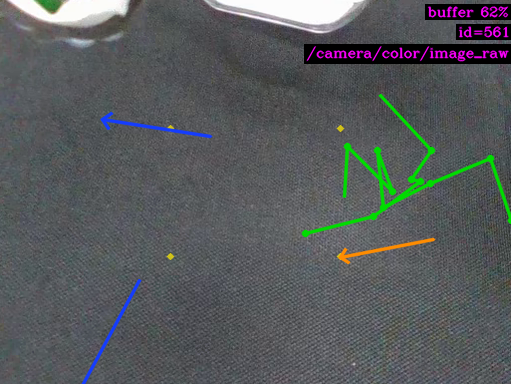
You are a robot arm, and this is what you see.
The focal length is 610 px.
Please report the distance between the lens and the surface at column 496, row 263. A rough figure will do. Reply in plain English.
It's about 6 inches away.
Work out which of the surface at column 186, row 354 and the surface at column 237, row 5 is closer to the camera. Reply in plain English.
That's the surface at column 186, row 354.
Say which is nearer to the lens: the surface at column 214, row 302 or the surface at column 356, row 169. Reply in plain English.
It's the surface at column 214, row 302.
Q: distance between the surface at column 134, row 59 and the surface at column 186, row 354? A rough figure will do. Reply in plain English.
Around 3 inches.
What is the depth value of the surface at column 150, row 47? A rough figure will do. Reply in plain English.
Depth: 7 inches.
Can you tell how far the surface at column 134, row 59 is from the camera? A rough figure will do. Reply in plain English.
Close to 7 inches.
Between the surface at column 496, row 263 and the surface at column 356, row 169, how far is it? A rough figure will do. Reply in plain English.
That's roughly 2 inches.
